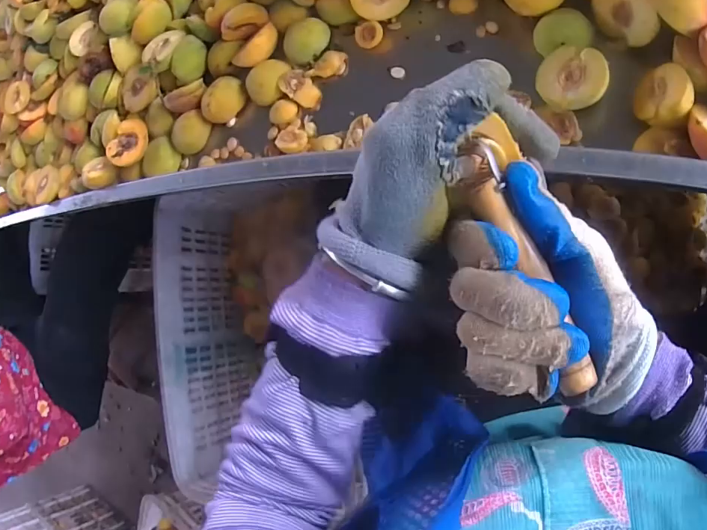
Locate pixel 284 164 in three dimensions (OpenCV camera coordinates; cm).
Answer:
(-6.4, -9.1, 41.0)

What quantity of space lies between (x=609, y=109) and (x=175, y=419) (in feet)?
2.474

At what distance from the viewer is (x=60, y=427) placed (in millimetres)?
789

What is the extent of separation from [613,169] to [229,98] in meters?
0.408

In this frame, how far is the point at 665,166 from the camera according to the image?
0.265 m

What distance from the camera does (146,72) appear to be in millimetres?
523

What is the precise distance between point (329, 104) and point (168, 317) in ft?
1.545

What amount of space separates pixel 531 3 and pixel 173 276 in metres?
0.667

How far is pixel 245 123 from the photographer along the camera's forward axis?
1.691ft

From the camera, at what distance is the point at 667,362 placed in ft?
0.685

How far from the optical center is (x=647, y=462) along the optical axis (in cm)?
19.1

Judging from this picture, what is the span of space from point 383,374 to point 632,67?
0.347 metres

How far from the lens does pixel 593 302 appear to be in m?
0.198

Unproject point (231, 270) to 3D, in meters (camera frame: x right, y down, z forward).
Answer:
(-0.243, 0.007, 0.895)

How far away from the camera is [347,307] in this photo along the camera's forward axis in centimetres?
24.1

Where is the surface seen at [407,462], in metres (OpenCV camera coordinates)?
(0.032, 0.127, 0.275)

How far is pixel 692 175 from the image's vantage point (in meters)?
0.255
